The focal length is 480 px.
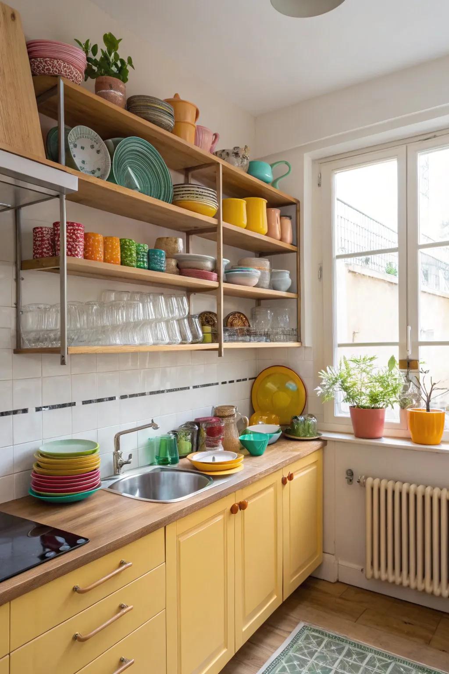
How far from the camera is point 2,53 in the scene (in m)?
1.46

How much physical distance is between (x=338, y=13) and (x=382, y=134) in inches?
29.7

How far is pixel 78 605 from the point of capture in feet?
4.24

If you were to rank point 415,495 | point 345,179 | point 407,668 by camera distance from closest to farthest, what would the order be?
point 407,668 < point 415,495 < point 345,179

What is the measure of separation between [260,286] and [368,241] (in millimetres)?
745

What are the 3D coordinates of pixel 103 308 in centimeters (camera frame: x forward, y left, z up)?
(184, 47, 11)

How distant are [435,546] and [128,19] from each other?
296 cm

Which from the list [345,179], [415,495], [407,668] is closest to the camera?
[407,668]

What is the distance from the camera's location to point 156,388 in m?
2.35

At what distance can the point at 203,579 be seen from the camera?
1782 mm

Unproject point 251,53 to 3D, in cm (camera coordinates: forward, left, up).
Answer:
(247, -14, 146)

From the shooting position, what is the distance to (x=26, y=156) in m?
1.41

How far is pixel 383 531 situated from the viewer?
102 inches

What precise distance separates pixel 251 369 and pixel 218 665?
1.66m

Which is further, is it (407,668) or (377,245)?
(377,245)

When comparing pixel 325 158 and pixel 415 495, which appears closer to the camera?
pixel 415 495

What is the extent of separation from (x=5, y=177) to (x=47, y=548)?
1064 millimetres

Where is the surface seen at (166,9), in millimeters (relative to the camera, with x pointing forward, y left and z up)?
(2135, 260, 1465)

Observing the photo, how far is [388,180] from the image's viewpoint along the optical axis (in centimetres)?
283

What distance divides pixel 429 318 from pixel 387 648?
1.66 m

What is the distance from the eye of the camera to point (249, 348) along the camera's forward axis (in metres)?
2.84

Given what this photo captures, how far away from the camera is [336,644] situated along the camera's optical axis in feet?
7.35
